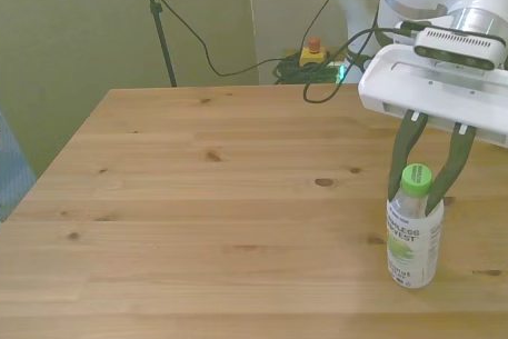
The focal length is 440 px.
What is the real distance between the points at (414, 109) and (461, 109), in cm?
4.9
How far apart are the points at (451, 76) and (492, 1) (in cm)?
9.6
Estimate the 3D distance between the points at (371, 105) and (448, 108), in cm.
9.1
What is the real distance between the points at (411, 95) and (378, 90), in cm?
3.8
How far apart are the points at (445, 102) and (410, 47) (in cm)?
8.0
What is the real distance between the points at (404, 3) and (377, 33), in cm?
10.4
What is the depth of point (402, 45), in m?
0.502
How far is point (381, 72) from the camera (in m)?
0.502
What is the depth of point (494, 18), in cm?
46.8
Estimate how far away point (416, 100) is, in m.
0.469
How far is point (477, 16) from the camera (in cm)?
47.1
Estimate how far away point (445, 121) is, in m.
0.476
